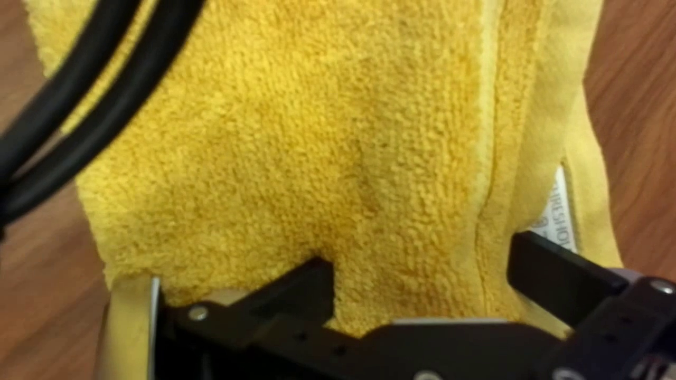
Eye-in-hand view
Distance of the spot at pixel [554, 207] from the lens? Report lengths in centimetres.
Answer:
13.1 cm.
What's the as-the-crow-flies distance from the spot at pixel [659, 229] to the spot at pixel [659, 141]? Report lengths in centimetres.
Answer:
3.7 cm.
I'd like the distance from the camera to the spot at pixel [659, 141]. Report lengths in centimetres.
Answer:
16.1 cm.
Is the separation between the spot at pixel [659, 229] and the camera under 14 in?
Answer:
Yes.
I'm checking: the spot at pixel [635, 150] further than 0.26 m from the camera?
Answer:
No.
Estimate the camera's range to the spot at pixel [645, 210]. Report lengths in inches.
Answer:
6.3 in.
